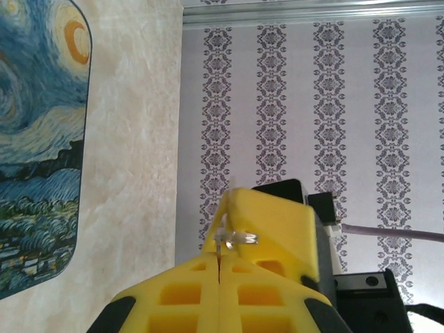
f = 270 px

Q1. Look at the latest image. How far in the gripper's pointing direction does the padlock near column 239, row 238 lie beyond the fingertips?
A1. 0.7cm

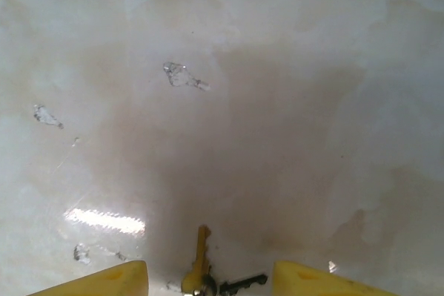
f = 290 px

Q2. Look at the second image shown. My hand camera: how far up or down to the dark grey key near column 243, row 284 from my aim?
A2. down: 1.2cm

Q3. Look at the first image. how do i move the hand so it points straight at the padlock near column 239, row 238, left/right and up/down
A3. right: 0.7cm, then up: 0.7cm

